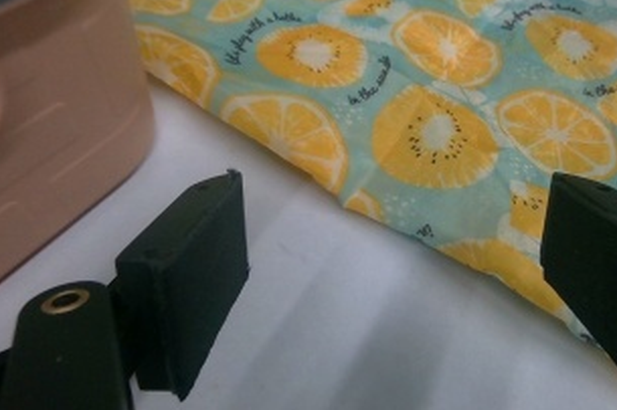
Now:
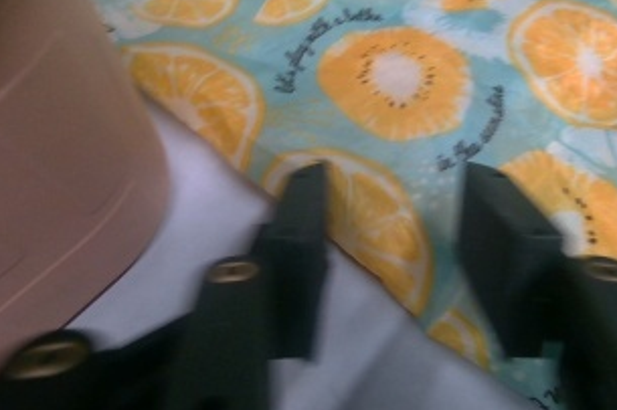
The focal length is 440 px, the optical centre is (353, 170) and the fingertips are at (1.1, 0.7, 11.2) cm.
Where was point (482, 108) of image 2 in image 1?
[375, 66]
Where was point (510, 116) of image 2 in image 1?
[395, 71]
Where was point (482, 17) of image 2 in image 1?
[373, 20]
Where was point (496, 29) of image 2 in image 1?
[383, 27]
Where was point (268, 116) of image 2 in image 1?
[222, 74]
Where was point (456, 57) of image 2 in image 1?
[355, 42]
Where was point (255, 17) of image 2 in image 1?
[207, 17]
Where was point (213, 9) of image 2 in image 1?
[174, 6]
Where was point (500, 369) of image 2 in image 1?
[391, 221]
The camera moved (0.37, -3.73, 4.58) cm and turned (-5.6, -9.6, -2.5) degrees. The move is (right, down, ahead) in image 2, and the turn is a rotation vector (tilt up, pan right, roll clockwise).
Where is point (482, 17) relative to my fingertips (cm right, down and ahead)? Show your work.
Match in image 1: (373, 20)
Lens distortion: small
With the camera's turn undone = (373, 20) rotated by (5.6, 9.6, 2.5) degrees = (459, -31)
Shift in y = -31 - 17 = -48 px
Pixels from centre = -31 - 170 = -201 px
Depth = (focal length * move down - pixels from centre * move ahead) / shift = (440 * (-3.73) - (-201) * 4.58) / (-48) = (-1641.2 - (-920.58)) / (-48) = -720.62 / (-48) = 15.0 cm
Right of the camera = (x - centre x) * depth / focal length = (482 - 353) * 15.0 / 440 = 4.4 cm
Down from the camera = (y - centre y) * depth / focal length = (17 - 170) * 15.0 / 440 = -5.2 cm
From the fingertips = (right, down, depth) - fingertips = (4.4, -5.2, 15.0) - (1.1, 0.7, 11.2) = (3.3, -5.9, 3.8) cm
Between the fingers? no
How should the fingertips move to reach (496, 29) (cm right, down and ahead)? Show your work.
Match in image 1: (383, 27)
Lens distortion: small
With the camera's turn undone = (383, 27) rotated by (5.6, 9.6, 2.5) degrees = (469, -24)
Shift in y = -24 - 29 = -53 px
Pixels from centre = -24 - 170 = -194 px
Depth = (focal length * move down - pixels from centre * move ahead) / shift = (440 * (-3.73) - (-194) * 4.58) / (-53) = (-1641.2 - (-888.52)) / (-53) = -752.68 / (-53) = 14.2 cm
Right of the camera = (x - centre x) * depth / focal length = (496 - 353) * 14.2 / 440 = 4.6 cm
Down from the camera = (y - centre y) * depth / focal length = (29 - 170) * 14.2 / 440 = -4.6 cm
From the fingertips = (right, down, depth) - fingertips = (4.6, -4.6, 14.2) - (1.1, 0.7, 11.2) = (3.5, -5.3, 3.0) cm
Between the fingers? no
